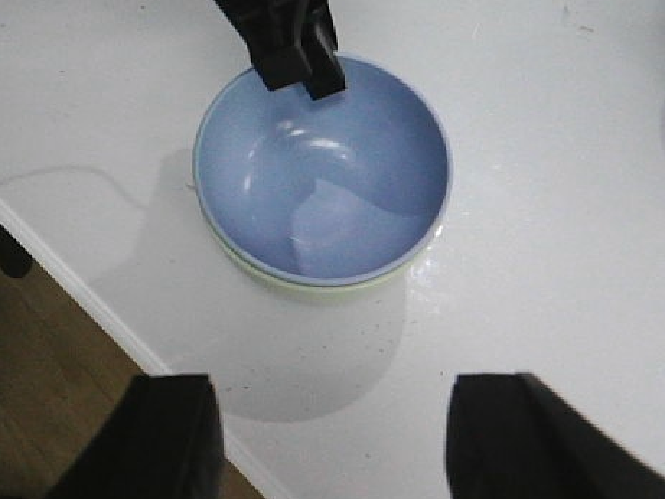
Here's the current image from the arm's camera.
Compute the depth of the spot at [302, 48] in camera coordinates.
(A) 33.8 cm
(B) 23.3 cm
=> A
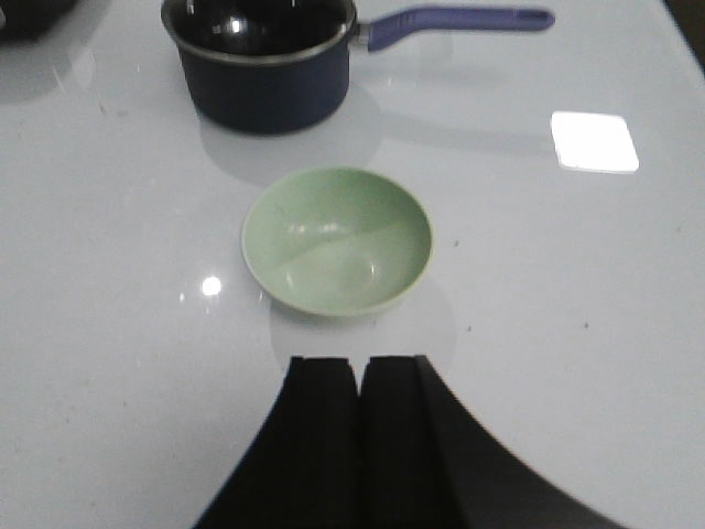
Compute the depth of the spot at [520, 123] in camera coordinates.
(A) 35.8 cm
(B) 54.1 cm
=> B
